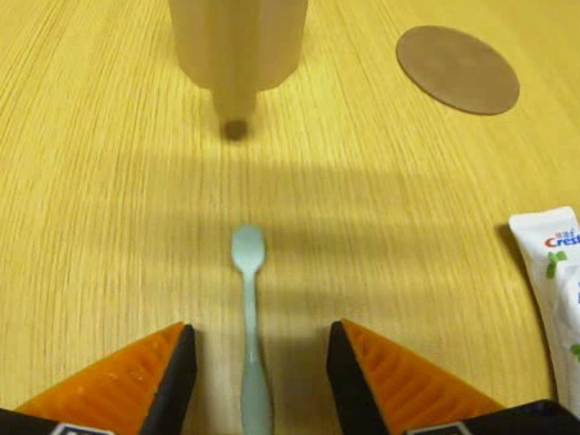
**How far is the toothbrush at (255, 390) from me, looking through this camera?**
Roughly 5.5 inches from the viewpoint.

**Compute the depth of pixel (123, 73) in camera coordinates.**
Roughly 8.1 inches from the viewpoint.

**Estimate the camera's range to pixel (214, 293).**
6.3 inches from the camera.

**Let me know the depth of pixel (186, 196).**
About 6.9 inches.

